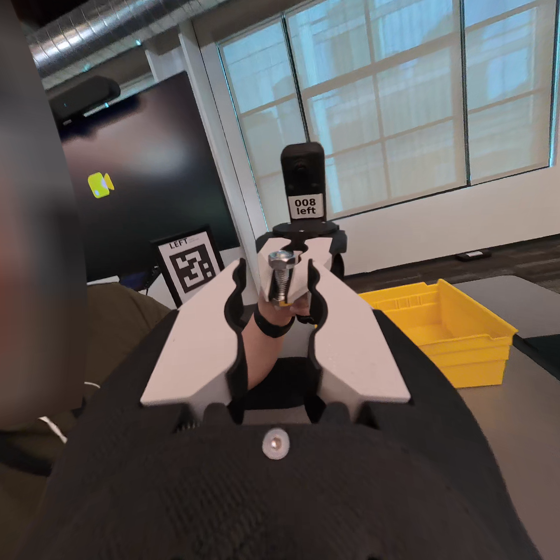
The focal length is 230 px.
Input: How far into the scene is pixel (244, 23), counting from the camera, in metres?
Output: around 2.328 m
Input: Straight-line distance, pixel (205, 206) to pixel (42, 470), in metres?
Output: around 1.390 m
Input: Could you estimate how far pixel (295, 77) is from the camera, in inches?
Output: around 96.9 in
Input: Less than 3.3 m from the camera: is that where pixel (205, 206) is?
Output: yes
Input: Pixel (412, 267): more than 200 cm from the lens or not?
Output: yes
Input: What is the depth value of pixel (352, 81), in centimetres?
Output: around 240.4 cm
